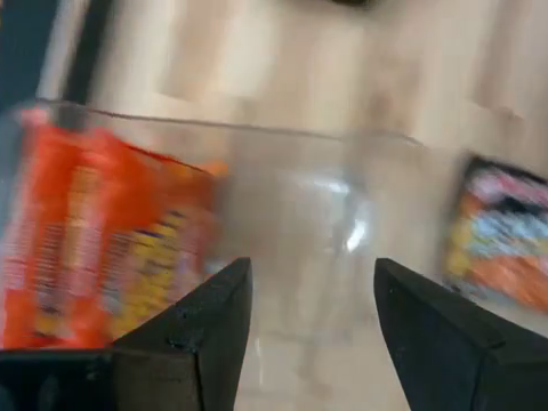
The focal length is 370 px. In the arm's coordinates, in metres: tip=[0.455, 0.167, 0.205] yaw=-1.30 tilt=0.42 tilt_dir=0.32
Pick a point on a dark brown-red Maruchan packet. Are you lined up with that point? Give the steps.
Dark brown-red Maruchan packet: pixel (522, 250)
Going straight down, the gripper lands at: (299, 248)
Gap right in the picture: about 0.177 m
Gap up in the picture: about -0.002 m
Picture right, in the arm's axes = (cos(yaw), sin(yaw)) = (cos(-1.30), sin(-1.30)) = (0.267, -0.964)
Picture up, in the arm's axes = (-sin(yaw), cos(yaw)) = (0.964, 0.267)
Move = gap right * picture right + gap up * picture up = 0.177 * (0.267, -0.964) + (-0.002) * (0.964, 0.267) = (0.045, -0.171) m
New position = tip + move = (0.455, 0.167) + (0.045, -0.171) = (0.500, -0.004) m
Length of the move = sqrt(0.045^2 + (-0.171)^2) = 0.177 m
Lined up (within 0.02 m)? 0.177 >= 0.02, so no
